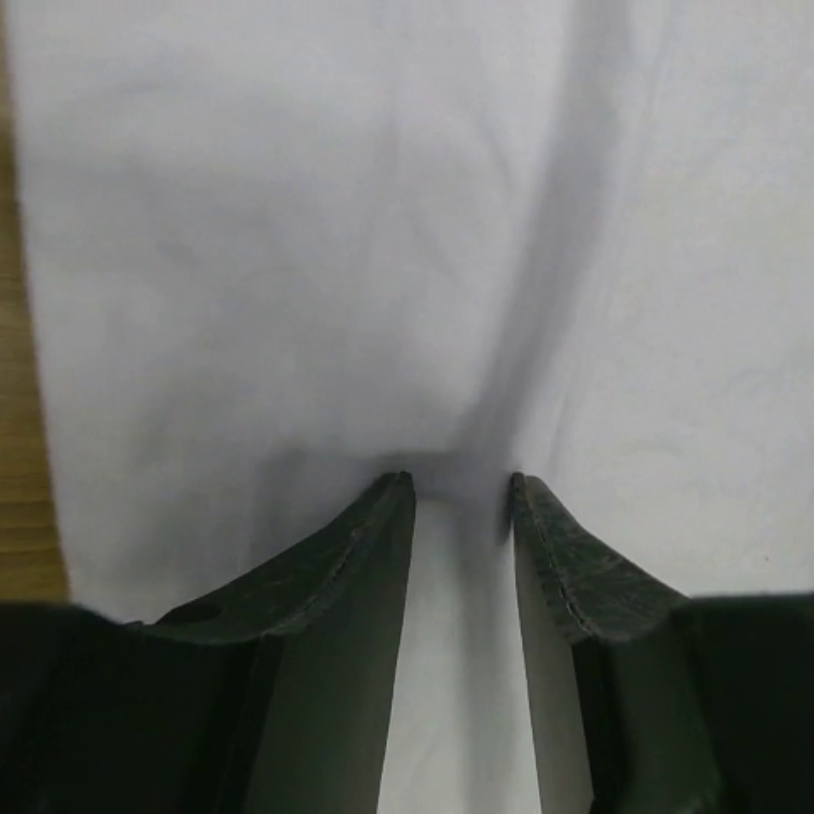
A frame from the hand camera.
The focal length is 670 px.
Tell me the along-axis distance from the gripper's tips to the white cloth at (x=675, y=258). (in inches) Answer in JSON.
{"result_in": 2}
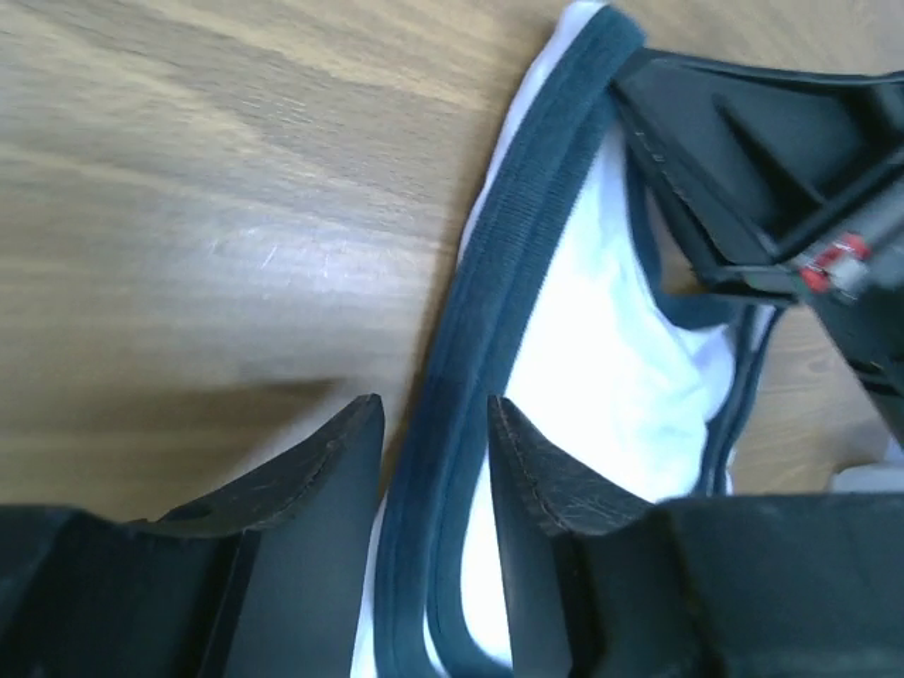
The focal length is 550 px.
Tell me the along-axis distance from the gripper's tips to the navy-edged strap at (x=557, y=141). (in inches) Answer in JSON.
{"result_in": 3}
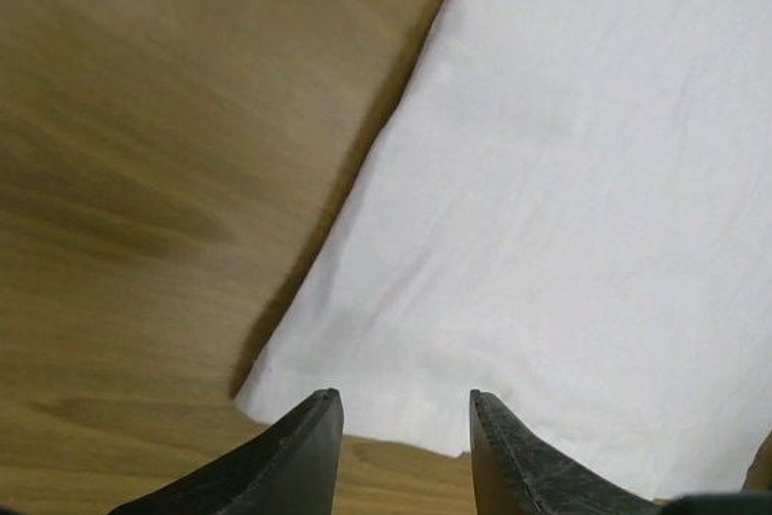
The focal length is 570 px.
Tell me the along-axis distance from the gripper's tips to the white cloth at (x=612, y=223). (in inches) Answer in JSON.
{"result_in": 5}
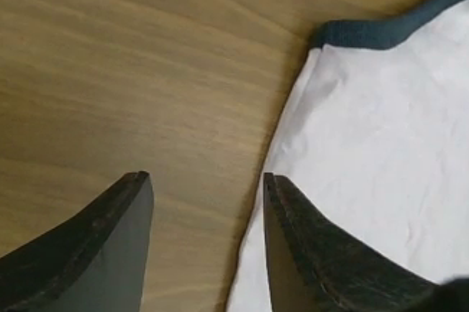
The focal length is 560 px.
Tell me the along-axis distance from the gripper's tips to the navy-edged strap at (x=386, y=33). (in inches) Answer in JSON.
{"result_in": 6}
